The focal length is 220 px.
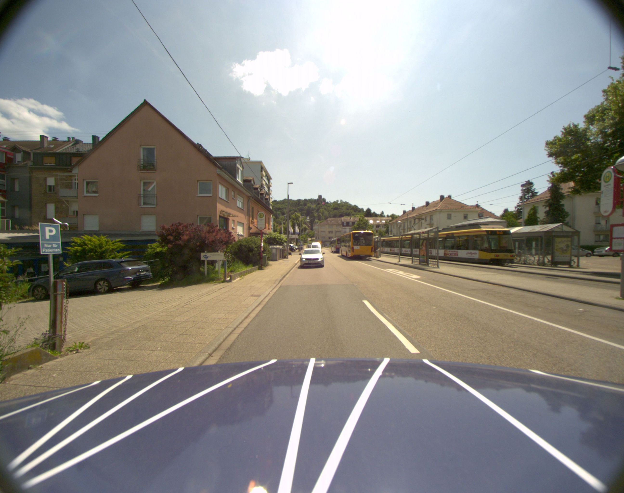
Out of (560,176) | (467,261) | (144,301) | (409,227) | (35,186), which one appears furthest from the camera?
(409,227)

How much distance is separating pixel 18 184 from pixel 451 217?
76454mm

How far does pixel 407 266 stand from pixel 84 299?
18.1m

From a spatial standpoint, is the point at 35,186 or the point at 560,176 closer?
the point at 560,176

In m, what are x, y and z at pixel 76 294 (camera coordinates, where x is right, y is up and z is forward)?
(-9.92, -1.91, 9.19)

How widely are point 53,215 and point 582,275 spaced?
5180 centimetres

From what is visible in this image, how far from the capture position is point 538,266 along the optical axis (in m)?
15.4

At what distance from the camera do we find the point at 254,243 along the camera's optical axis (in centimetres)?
1383

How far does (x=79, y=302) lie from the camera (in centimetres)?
834

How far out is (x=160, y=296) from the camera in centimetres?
793

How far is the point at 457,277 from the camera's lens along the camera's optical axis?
10.7m

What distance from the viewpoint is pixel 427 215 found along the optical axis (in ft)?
189

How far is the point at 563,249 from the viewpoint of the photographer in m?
16.2

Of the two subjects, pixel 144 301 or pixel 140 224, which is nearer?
pixel 144 301

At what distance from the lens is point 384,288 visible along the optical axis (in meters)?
8.12

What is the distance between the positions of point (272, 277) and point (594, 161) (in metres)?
19.8

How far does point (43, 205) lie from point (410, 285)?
4452 centimetres

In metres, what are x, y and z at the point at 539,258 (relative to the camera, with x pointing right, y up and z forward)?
(19.55, -0.85, 18.94)

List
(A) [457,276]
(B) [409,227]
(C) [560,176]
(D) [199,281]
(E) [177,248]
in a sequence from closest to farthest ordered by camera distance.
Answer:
(D) [199,281], (E) [177,248], (A) [457,276], (C) [560,176], (B) [409,227]

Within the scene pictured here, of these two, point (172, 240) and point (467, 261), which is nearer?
point (172, 240)

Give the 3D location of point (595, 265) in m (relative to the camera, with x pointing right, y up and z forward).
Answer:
(21.96, -1.29, 17.02)

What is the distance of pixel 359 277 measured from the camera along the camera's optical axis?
1083cm

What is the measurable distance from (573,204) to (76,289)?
60327mm
